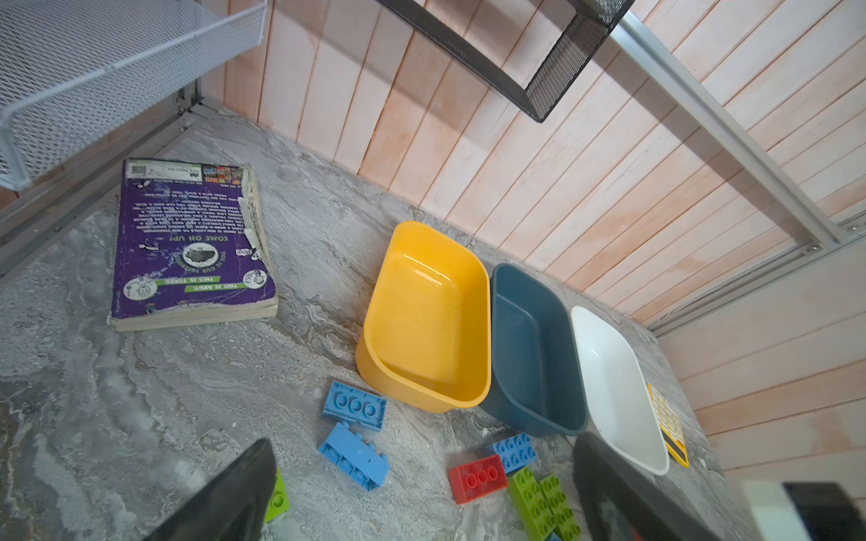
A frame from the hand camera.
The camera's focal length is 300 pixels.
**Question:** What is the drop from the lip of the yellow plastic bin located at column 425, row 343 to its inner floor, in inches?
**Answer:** 2.4

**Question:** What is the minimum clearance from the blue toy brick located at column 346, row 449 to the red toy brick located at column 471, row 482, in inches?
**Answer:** 3.2

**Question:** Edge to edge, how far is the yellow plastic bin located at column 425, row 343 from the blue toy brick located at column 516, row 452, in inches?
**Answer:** 2.3

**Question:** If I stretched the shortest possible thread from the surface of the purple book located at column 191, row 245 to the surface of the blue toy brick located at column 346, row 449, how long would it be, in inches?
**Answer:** 5.0

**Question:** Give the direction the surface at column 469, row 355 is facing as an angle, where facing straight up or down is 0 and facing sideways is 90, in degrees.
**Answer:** 82

